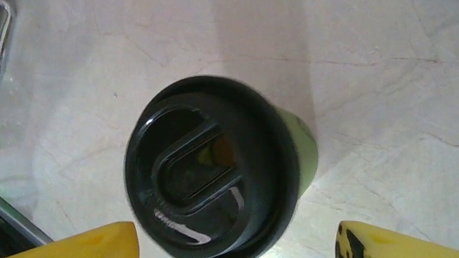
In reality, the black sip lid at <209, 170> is 82mm wide.
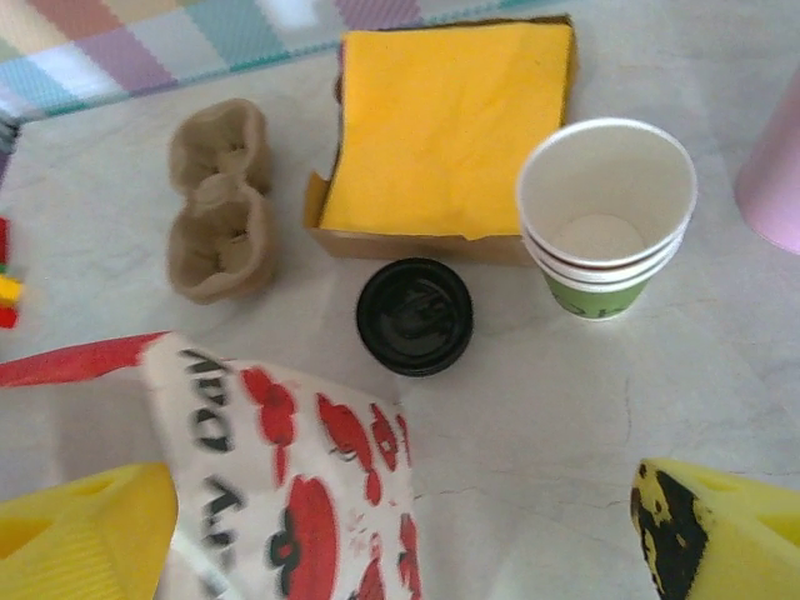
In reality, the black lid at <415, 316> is 91mm wide.
